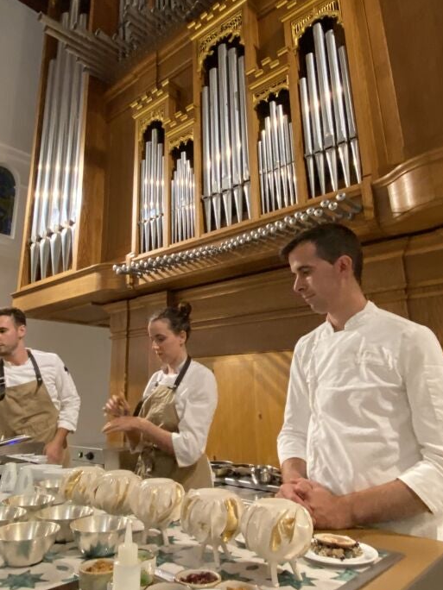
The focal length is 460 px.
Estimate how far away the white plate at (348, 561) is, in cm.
104.6
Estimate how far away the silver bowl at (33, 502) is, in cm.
137.1
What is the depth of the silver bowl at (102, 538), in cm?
109.8
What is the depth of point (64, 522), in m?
1.27
